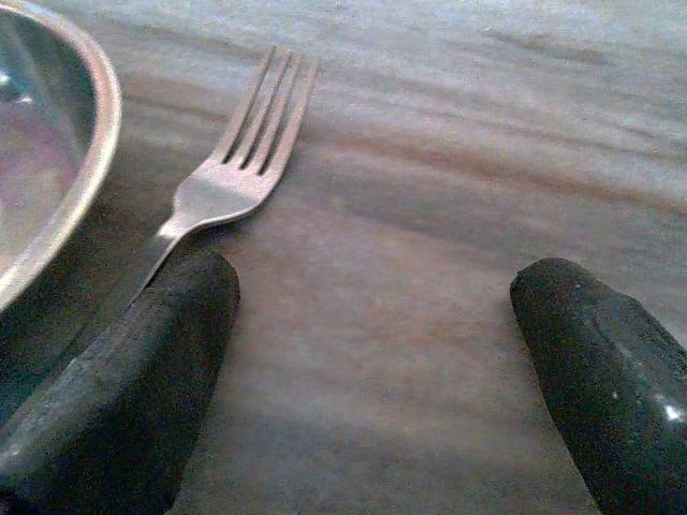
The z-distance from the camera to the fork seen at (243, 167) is 12cm.
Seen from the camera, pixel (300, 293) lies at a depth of 10cm.
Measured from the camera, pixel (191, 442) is 7cm away.
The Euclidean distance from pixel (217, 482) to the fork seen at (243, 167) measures 8cm.
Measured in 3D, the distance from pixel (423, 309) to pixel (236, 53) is 12cm.
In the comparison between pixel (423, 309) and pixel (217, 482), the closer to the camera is pixel (217, 482).
